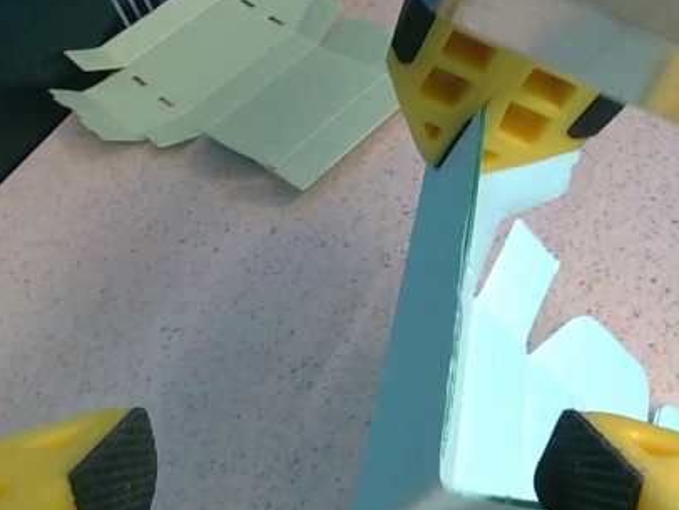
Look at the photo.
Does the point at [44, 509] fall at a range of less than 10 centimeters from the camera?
Yes
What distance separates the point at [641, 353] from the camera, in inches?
Roughly 15.4 inches from the viewpoint.
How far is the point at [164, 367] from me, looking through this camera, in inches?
Looks like 17.9 inches.
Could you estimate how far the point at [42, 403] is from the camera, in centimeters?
Approximately 45.9 centimeters.
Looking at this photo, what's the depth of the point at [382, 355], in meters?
Approximately 0.427 meters.
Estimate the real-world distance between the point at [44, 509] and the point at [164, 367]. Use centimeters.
40.1 centimeters or so.
